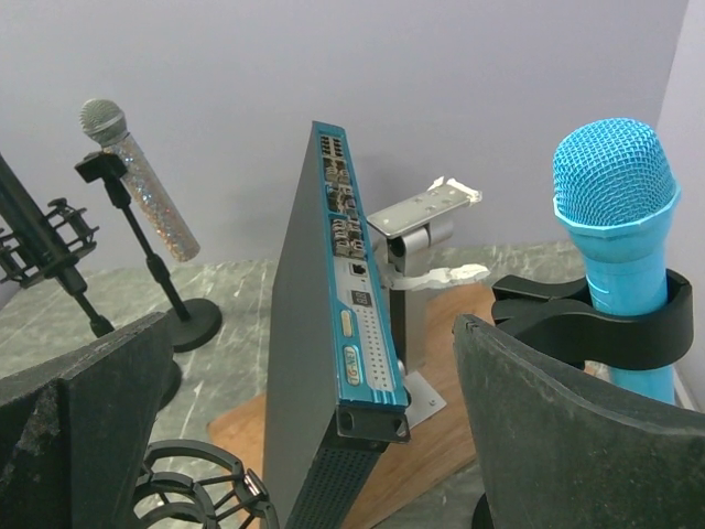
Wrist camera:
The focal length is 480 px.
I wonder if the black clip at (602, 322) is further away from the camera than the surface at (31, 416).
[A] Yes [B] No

[A] Yes

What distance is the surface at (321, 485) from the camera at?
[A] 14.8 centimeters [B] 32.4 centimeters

[B] 32.4 centimeters

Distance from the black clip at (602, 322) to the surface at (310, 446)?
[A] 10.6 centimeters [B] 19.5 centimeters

[B] 19.5 centimeters

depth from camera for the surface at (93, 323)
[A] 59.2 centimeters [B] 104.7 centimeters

[A] 59.2 centimeters

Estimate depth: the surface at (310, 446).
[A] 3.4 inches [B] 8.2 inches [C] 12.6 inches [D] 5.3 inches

[C] 12.6 inches

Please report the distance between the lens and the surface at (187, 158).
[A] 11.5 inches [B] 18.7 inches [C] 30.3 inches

[C] 30.3 inches

